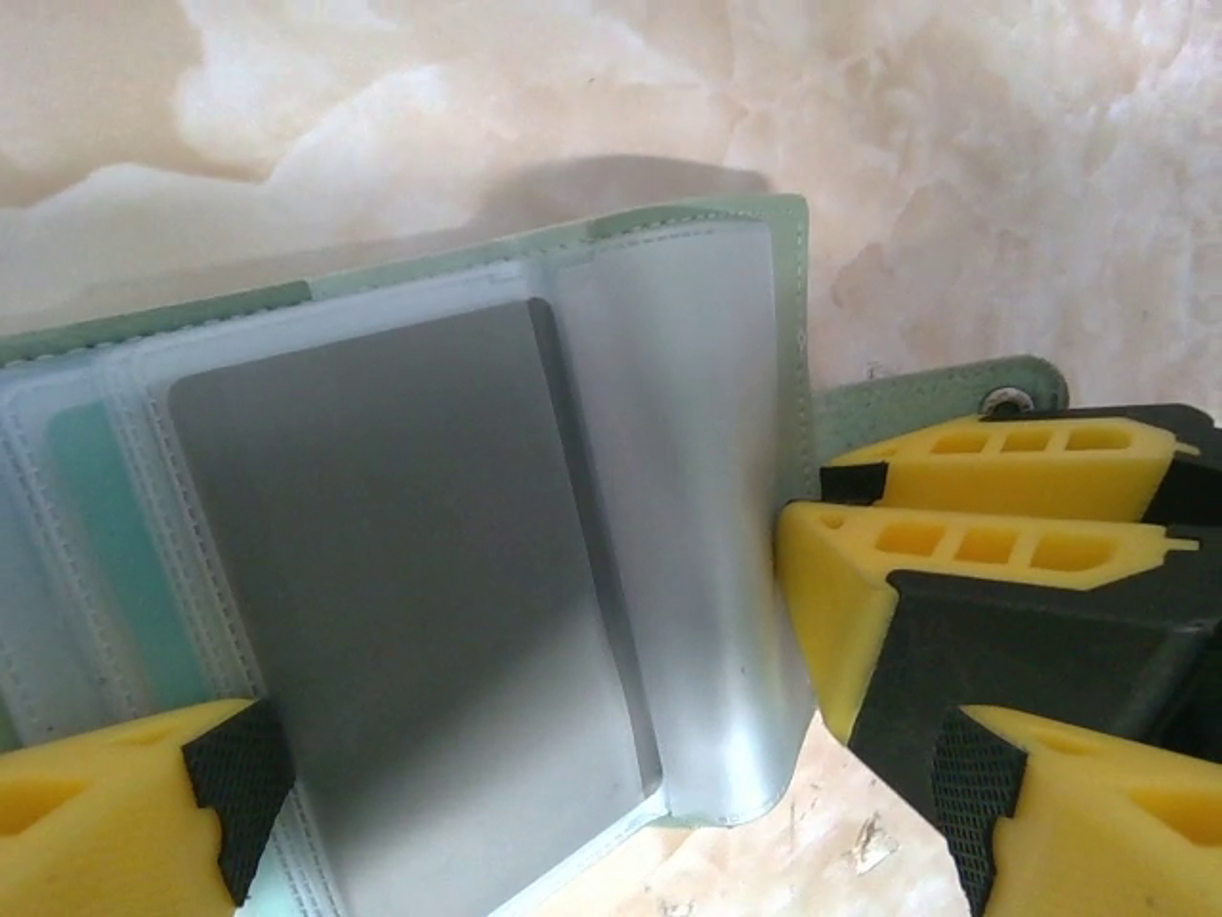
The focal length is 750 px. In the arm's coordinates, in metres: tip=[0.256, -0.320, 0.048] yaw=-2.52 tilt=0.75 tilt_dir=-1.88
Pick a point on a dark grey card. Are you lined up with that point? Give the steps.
Dark grey card: at (392, 478)
Where the gripper would land, going straight down: (509, 688)
Error right in the picture ~ -0.018 m
Error up in the picture ~ 0.033 m
Picture right, in the arm's axes = (cos(yaw), sin(yaw)) = (cos(-2.52), sin(-2.52)) = (-0.813, -0.582)
Picture up, in the arm's axes = (-sin(yaw), cos(yaw)) = (0.582, -0.813)
Move = error right * picture right + error up * picture up = -0.018 * (-0.813, -0.582) + 0.033 * (0.582, -0.813) = (0.034, -0.016) m
Target = tip + move = (0.256, -0.320) + (0.034, -0.016) = (0.290, -0.336) m
Length of the move = sqrt(0.034**2 + (-0.016)**2) = 0.038 m
Lined up (within 0.02 m)? 0.038 >= 0.02, so no
